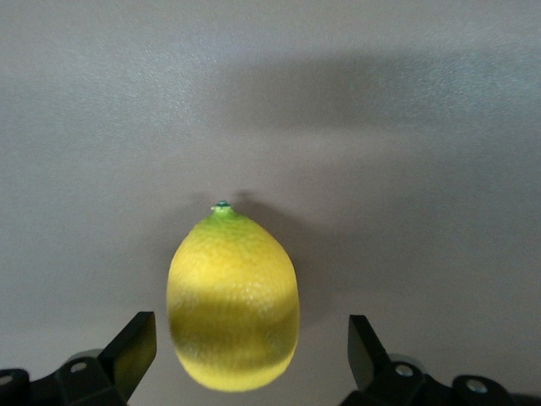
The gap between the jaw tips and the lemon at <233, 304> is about 3.9 cm.
